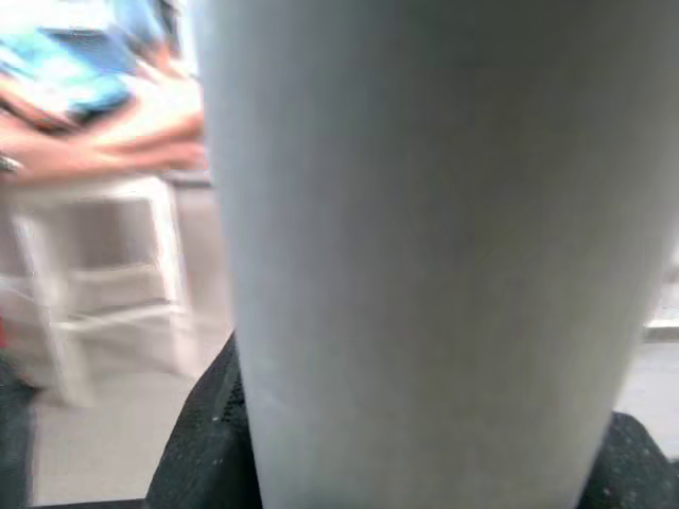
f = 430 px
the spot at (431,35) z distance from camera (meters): 0.04
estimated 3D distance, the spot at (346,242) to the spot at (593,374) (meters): 0.04
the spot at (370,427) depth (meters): 0.06
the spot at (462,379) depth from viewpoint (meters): 0.05
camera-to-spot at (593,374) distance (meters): 0.05
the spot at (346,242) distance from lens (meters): 0.05
